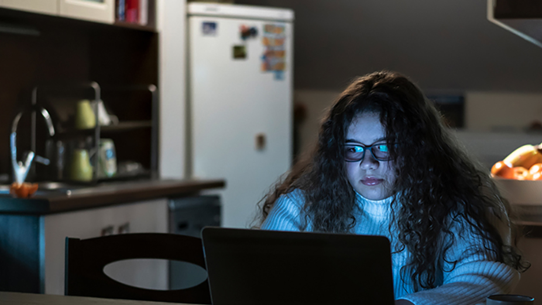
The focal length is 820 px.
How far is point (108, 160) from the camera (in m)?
3.725
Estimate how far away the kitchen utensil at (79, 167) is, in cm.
347.7
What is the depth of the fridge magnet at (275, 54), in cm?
457.0
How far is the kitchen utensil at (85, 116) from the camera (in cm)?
356.1
